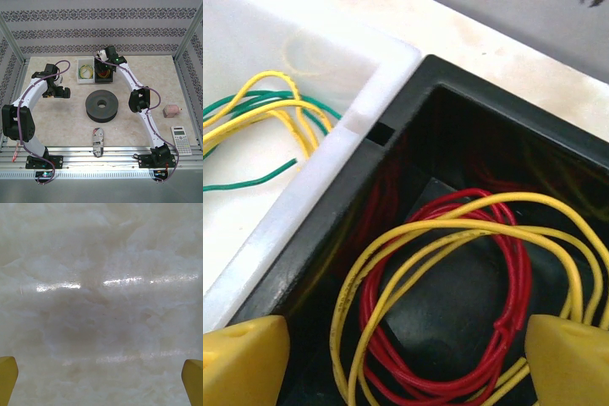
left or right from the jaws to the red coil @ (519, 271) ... Right.
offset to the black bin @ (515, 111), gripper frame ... 3.5 cm right, 5.4 cm up, 4.0 cm forward.
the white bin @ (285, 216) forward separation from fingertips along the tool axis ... 1.9 cm.
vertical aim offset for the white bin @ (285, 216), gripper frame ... 2.7 cm up.
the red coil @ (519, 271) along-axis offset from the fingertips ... 5.1 cm.
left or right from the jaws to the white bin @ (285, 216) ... Left.
